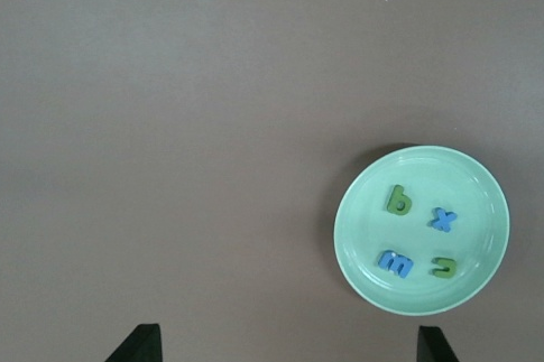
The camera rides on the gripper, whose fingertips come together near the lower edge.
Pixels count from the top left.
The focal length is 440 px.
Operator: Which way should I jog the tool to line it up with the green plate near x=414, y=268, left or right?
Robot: Right
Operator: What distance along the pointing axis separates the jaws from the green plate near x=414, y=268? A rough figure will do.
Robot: 35 cm
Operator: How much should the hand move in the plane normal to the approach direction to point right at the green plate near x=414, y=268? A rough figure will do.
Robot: Right by 13 cm, down by 7 cm
